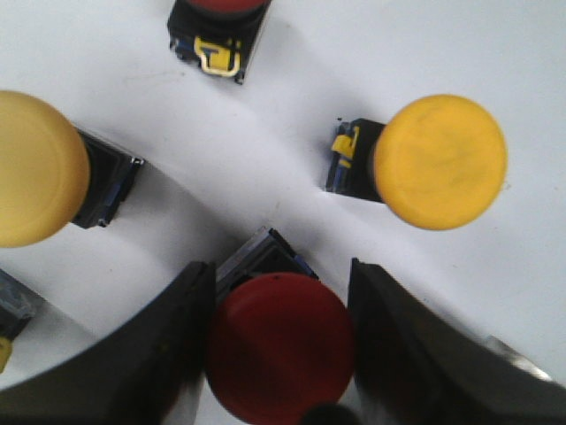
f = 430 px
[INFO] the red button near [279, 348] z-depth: 4.4 inches
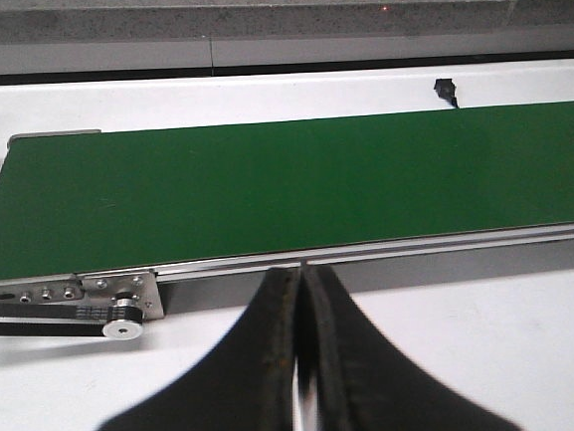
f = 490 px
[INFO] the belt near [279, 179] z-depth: 16.2 inches
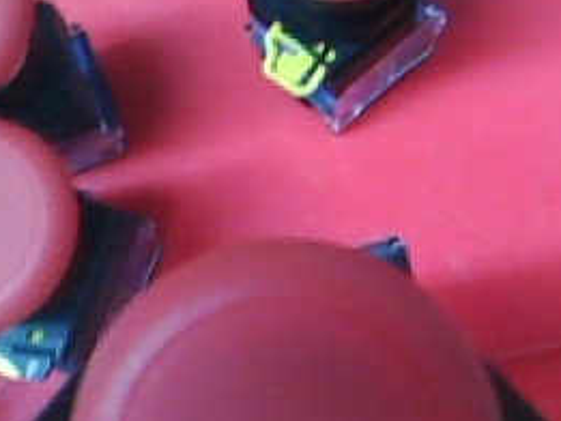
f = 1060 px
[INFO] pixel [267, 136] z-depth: 10.1 inches
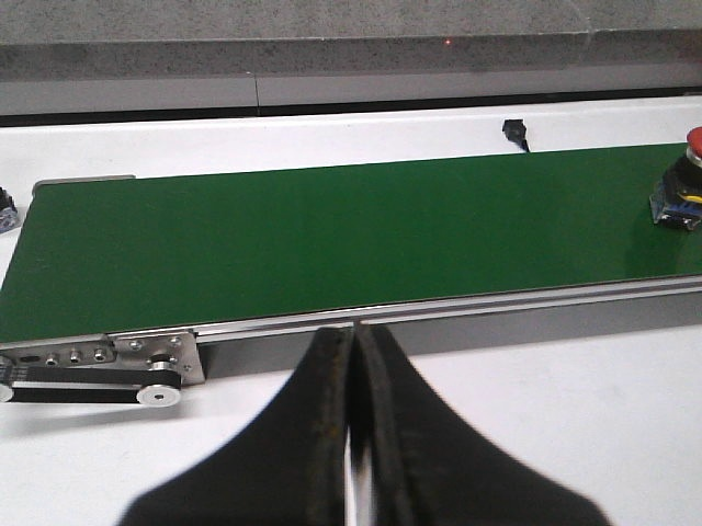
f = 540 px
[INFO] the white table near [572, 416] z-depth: 15.3 inches
